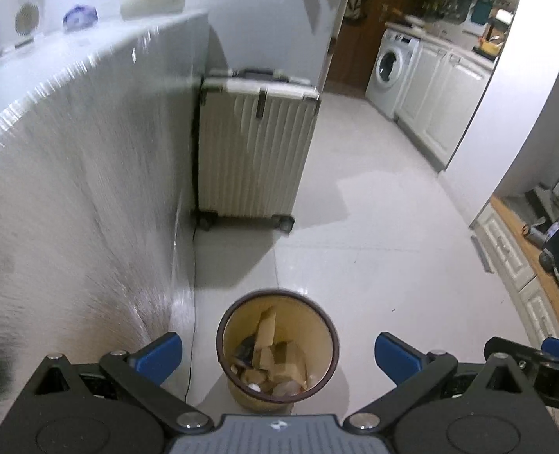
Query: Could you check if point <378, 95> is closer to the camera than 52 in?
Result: no
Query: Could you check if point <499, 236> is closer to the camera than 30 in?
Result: no
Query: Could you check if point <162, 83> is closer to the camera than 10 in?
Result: no
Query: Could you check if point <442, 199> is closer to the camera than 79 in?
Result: yes
